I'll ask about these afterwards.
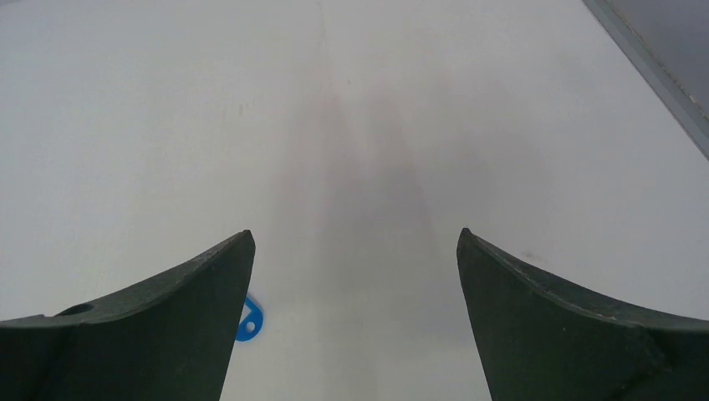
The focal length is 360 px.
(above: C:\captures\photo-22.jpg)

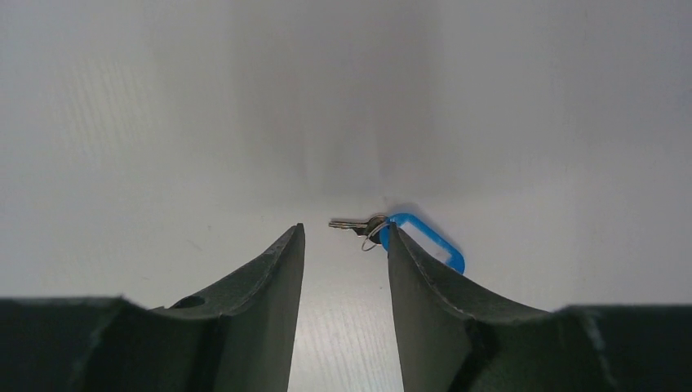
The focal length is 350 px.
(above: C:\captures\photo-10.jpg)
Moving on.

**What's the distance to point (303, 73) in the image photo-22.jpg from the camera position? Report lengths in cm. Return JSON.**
{"result_cm": 31.4}

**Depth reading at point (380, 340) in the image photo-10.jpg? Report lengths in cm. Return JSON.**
{"result_cm": 19.0}

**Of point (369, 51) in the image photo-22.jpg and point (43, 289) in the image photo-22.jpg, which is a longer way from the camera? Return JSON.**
{"result": "point (369, 51) in the image photo-22.jpg"}

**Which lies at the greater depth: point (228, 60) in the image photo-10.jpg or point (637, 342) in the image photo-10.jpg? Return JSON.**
{"result": "point (228, 60) in the image photo-10.jpg"}

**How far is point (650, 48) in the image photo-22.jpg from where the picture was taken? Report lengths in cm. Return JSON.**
{"result_cm": 30.6}

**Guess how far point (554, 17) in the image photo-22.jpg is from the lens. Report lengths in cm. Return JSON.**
{"result_cm": 30.7}

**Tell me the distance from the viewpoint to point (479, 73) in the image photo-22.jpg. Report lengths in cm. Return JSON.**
{"result_cm": 28.9}

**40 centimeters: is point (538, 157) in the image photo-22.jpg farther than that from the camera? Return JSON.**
{"result": false}

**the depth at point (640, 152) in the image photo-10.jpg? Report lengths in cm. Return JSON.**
{"result_cm": 16.9}

